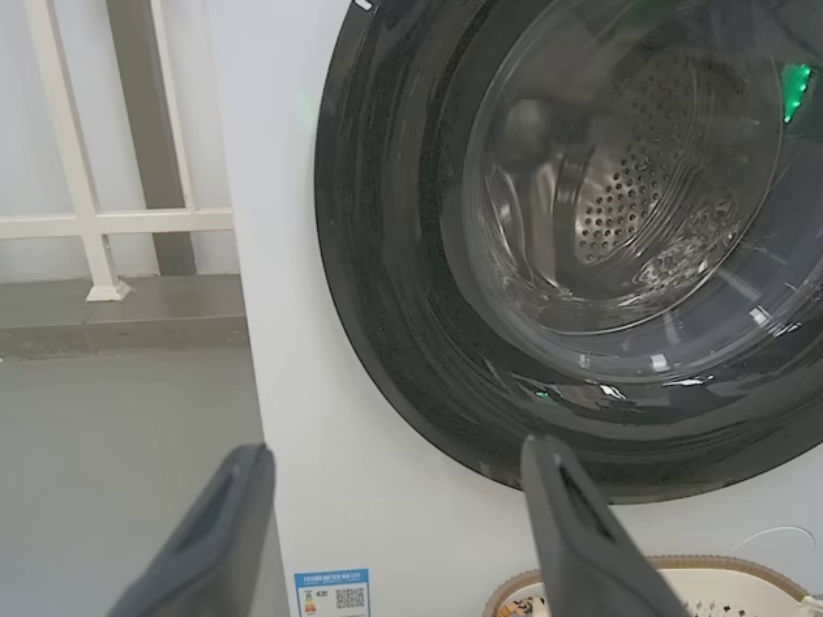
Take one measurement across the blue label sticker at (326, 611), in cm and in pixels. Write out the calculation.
Actual size ≈ 6.0 cm
Endpoints: (299, 613), (369, 608)
Apparent size = √((369 - 299)² + (613 - 608)²) = 70 px
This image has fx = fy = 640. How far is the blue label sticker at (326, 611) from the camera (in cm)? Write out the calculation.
Depth = focal length · actual size / apparent size = 640 · 6.0 / 70 = 54.9 cm
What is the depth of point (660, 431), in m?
0.465
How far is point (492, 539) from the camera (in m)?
0.535
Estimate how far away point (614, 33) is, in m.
0.385
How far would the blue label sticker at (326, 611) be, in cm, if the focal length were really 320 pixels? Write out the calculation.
Depth = focal length · actual size / apparent size = 320 · 6.0 / 70 = 27.4 cm
